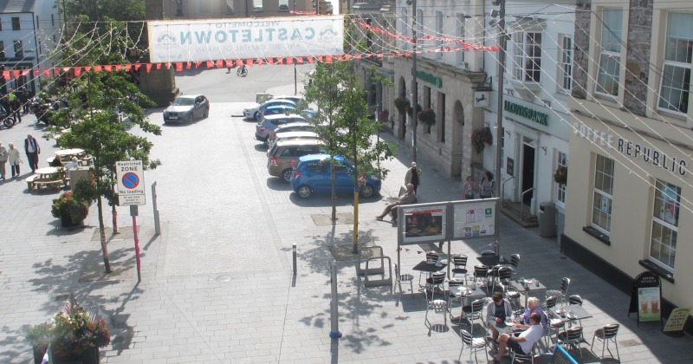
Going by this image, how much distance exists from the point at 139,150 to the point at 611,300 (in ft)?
37.7

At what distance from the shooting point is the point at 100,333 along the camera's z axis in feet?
42.7

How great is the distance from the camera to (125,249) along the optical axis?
1998 centimetres

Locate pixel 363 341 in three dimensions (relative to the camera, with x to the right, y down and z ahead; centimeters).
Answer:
(32, 303, 1430)

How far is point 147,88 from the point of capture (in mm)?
47906

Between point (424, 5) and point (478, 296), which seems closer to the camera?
point (478, 296)

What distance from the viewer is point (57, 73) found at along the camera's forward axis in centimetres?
1931

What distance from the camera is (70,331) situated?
12.6m

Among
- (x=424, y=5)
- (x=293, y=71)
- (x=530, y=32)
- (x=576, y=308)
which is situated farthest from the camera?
(x=293, y=71)

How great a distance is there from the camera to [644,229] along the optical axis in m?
15.5

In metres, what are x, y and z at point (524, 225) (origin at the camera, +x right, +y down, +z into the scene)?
(5.07, 1.25, 21.50)

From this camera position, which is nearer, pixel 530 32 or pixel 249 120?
pixel 530 32

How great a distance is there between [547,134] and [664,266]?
6.59m

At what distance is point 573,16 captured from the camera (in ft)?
61.8

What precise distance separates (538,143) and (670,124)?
7.26 meters

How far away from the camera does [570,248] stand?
18.8 m

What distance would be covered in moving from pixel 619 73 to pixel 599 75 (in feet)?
2.72

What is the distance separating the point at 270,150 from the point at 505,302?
1578cm

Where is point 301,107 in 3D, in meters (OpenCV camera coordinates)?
(-1.38, -2.28, 22.92)

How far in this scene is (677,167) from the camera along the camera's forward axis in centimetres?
1440

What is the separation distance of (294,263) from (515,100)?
30.4 ft

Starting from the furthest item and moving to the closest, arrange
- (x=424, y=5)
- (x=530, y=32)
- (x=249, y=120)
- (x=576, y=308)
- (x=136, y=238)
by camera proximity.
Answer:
(x=249, y=120) → (x=424, y=5) → (x=530, y=32) → (x=136, y=238) → (x=576, y=308)

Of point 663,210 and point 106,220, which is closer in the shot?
point 663,210
